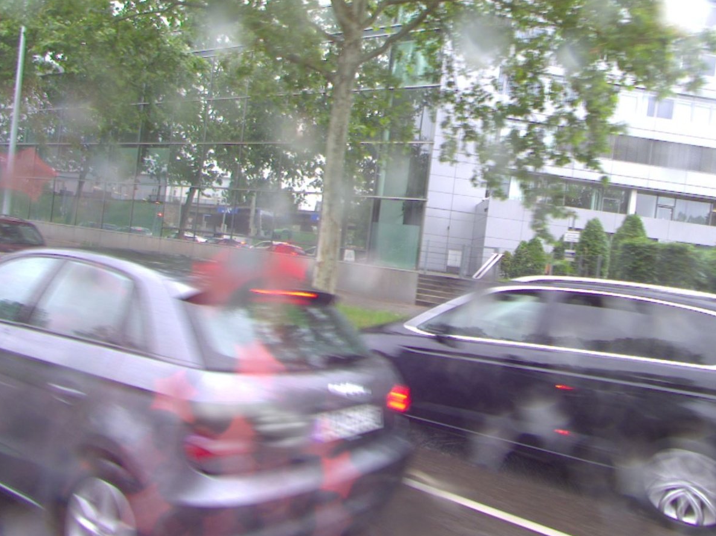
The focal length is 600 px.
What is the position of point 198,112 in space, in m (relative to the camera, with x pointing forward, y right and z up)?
(38.17, -9.62, 9.15)

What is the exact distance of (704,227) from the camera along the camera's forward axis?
37.7 metres

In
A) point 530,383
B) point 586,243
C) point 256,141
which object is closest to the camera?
point 530,383

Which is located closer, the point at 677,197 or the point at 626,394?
the point at 626,394

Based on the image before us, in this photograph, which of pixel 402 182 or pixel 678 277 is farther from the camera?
pixel 402 182

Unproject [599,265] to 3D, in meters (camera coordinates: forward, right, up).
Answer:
(20.60, 8.69, 0.08)

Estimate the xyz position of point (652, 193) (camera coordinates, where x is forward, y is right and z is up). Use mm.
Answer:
(44942, 23407, 5719)

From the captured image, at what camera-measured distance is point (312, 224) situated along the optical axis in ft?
79.6

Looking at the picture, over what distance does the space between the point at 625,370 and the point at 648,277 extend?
13609 millimetres

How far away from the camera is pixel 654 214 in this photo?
45.4m

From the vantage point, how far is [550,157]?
33.8ft

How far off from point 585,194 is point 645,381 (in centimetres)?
4682

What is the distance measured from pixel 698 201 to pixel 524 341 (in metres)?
48.4

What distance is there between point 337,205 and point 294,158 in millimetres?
21844

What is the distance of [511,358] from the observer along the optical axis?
187 inches

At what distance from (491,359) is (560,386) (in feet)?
2.02

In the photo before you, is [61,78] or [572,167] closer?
[572,167]

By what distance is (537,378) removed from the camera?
4.51 metres

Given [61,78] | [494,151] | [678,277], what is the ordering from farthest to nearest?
[61,78] > [678,277] > [494,151]

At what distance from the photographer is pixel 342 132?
11592mm

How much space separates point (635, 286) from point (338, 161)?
33.0 ft

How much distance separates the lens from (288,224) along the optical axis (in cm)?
2473

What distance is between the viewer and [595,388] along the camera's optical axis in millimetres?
4275
